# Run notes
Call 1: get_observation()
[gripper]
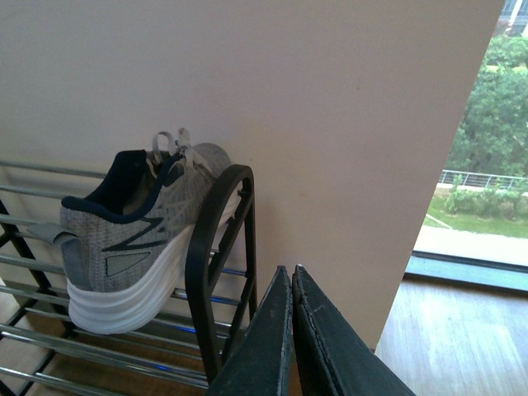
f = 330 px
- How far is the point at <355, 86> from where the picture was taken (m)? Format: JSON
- {"estimate_m": 0.385}
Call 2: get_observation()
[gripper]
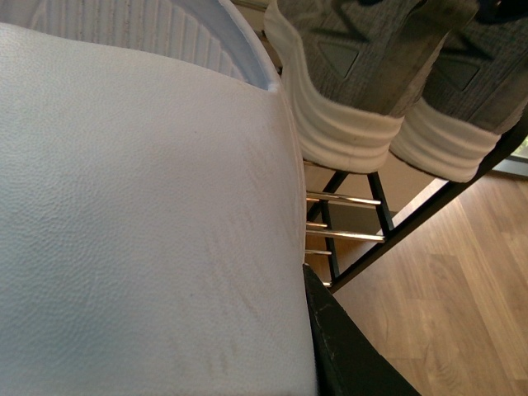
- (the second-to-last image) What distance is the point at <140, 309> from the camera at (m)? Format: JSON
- {"estimate_m": 0.247}
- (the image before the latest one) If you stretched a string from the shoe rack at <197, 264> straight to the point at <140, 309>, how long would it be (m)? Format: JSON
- {"estimate_m": 0.055}
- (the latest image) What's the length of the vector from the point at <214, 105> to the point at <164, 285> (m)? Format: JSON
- {"estimate_m": 0.040}
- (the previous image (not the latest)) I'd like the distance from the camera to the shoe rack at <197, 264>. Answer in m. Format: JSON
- {"estimate_m": 0.277}
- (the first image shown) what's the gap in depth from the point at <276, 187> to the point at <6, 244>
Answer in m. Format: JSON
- {"estimate_m": 0.155}
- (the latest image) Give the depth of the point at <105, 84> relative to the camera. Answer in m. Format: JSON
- {"estimate_m": 0.066}
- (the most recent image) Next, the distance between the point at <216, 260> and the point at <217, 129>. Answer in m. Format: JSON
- {"estimate_m": 0.028}
